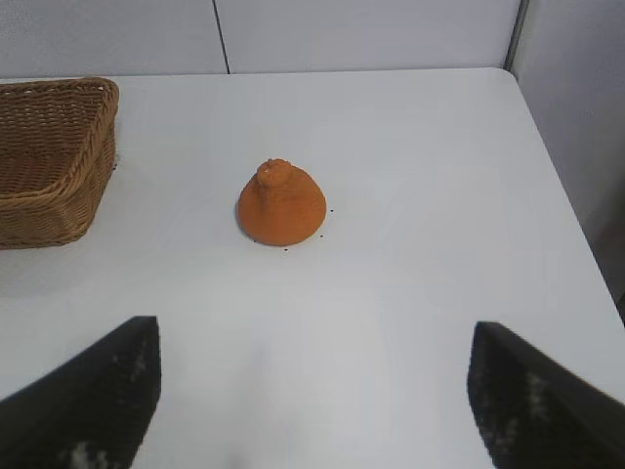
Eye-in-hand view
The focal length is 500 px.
Along the camera's viewing axis, the point at x=84, y=416 is 0.085m out.
The actual distance between the point at x=72, y=49 and the orange located at x=281, y=204 is close to 0.524m.
Measured from the camera, the orange located at x=281, y=204 is 0.543m away.
In camera coordinates, the point at x=359, y=417 has a depth of 0.416m.
Of the point at x=350, y=382 and the point at x=410, y=90, the camera is farther from the point at x=410, y=90.
The distance between the lens and the point at x=175, y=277 is 0.528m.
